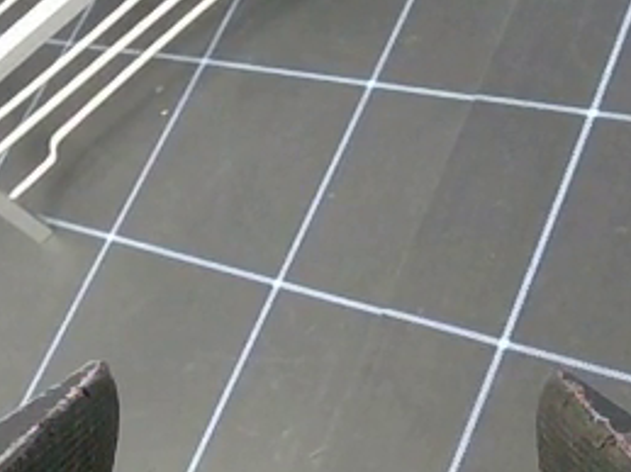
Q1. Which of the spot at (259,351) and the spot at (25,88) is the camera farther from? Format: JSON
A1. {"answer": "spot at (25,88)"}

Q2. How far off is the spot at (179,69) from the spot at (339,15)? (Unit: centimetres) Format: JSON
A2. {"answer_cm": 9.3}

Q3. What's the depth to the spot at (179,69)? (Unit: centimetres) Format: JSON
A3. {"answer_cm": 51.9}

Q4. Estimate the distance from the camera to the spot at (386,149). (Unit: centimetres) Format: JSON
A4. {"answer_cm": 43.6}

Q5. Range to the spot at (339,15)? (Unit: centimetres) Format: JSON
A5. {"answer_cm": 48.8}

